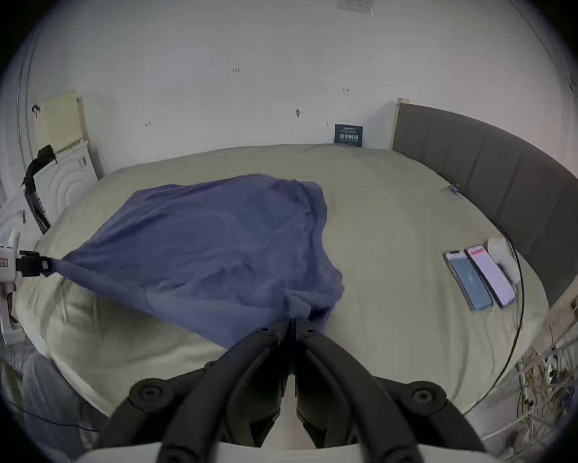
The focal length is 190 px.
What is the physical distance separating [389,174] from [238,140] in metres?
0.854

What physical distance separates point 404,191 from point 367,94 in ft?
2.565

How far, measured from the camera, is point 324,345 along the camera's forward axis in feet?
0.244

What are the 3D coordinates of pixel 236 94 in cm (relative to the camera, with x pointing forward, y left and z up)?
(84.7, 29.7, 76.4)

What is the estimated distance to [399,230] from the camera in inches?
13.95

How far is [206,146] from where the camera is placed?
39.89 inches

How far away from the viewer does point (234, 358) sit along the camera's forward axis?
0.207 ft

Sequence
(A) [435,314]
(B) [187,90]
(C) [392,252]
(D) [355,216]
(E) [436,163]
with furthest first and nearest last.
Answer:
(B) [187,90]
(E) [436,163]
(D) [355,216]
(C) [392,252]
(A) [435,314]

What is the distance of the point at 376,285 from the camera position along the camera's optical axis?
0.859ft

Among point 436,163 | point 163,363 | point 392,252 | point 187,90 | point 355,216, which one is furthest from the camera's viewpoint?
point 187,90

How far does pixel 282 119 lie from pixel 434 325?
111.3 cm

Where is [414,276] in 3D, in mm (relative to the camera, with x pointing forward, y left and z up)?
(266, -213, -74)

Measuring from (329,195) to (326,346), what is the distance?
1.390 feet

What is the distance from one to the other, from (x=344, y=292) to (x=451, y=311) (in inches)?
7.33

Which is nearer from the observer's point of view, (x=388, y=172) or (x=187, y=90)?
(x=388, y=172)

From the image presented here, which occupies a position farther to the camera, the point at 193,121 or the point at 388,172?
the point at 193,121

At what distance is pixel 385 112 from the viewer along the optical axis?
0.902 metres

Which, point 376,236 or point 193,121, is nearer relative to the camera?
point 376,236

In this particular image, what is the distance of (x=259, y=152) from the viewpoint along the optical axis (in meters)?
0.844

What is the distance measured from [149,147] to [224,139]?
1.841 ft

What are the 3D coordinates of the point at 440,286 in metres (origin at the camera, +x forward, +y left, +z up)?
(0.241, -0.258, -0.092)

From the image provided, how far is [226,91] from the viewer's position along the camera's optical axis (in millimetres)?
827

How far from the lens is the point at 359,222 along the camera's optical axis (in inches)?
14.84
